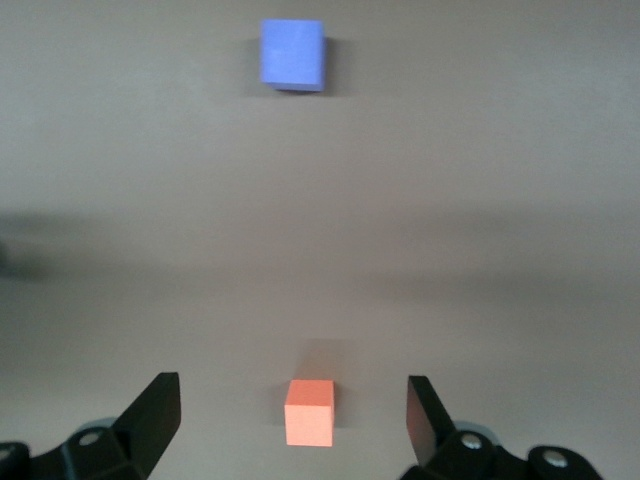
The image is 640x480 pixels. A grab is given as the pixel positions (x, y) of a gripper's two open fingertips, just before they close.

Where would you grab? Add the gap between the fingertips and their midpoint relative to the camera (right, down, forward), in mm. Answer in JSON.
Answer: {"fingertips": [[282, 409], [339, 411]], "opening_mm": 81, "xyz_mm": [-16, 236, 537]}

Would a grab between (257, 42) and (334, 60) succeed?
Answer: Yes

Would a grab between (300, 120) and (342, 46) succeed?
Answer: No

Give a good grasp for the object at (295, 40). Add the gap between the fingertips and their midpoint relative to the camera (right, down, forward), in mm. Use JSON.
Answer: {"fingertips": [[259, 58], [332, 58]], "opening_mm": 80, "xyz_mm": [-29, -198, 415]}

